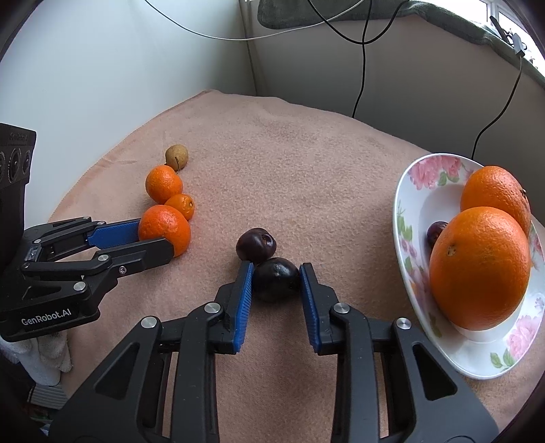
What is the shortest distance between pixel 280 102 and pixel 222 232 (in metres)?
0.21

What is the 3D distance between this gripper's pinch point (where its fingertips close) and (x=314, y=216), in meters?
0.05

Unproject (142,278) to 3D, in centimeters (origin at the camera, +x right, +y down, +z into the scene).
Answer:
(-10.0, 4.8, 13.3)

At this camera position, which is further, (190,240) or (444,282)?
(190,240)

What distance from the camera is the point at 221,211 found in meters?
0.17

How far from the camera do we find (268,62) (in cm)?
37.5

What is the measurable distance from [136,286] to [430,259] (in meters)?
0.19

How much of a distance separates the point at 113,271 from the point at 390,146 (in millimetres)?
258

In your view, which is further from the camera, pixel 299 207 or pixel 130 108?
pixel 130 108

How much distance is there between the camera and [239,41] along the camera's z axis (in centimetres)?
34.4

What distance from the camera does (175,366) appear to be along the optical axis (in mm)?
93

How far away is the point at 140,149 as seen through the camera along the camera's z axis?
25.4 centimetres

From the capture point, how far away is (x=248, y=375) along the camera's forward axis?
0.295ft

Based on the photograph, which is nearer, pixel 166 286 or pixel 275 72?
pixel 166 286

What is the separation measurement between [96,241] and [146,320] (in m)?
0.10

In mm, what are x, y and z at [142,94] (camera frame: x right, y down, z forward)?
(-221, -202, 257)

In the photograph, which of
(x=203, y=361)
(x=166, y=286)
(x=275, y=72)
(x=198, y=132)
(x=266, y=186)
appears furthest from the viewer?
(x=275, y=72)

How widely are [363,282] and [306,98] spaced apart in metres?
0.40

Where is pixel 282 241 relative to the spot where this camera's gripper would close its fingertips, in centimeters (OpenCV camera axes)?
(0.5, -1.9, 1.2)

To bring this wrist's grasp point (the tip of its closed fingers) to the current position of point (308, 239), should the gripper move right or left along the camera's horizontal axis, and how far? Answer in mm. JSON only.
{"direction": "right", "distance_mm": 22}

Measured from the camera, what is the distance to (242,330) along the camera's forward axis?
3.00 inches

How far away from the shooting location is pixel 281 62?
35.8 centimetres

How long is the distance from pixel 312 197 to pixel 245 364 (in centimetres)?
12.7

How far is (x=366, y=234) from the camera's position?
136 millimetres

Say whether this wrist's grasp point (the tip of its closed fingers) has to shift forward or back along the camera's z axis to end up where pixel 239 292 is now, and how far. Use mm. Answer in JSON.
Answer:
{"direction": "back", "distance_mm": 40}

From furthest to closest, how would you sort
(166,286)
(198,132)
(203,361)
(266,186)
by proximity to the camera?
(198,132), (266,186), (166,286), (203,361)

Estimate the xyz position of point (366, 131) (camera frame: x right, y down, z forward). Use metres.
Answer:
(0.105, -0.095, 0.209)
